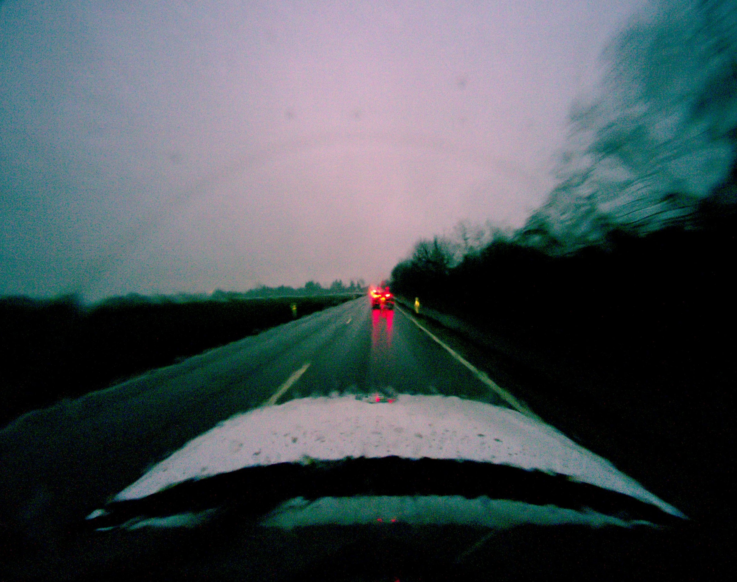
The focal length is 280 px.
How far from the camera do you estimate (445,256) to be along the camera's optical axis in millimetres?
38873

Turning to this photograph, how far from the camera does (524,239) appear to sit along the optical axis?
15.0 meters

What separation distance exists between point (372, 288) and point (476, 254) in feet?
29.6

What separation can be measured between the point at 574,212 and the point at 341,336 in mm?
12058

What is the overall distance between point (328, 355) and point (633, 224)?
11702 millimetres

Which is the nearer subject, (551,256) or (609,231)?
(609,231)

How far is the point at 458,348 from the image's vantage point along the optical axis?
717 cm

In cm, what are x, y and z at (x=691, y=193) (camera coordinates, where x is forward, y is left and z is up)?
(756, -872, 258)

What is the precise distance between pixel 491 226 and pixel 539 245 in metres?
10.3

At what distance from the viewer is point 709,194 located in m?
8.23

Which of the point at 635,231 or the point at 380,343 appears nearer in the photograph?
the point at 380,343

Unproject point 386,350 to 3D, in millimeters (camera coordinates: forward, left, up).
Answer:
(7013, -331, -1546)

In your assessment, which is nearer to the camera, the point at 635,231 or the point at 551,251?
the point at 635,231

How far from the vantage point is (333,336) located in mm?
9647

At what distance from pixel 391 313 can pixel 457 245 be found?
14.6 m

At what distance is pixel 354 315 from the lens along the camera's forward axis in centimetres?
1717

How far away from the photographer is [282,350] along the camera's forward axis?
293 inches

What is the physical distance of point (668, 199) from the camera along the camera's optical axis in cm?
785

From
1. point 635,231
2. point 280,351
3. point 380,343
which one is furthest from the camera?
point 635,231

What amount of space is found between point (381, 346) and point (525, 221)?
36.7 feet

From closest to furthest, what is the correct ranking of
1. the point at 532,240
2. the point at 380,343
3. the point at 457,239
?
the point at 380,343 < the point at 532,240 < the point at 457,239

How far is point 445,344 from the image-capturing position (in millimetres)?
7655

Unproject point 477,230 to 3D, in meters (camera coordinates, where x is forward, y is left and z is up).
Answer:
(31.82, -11.97, 6.68)
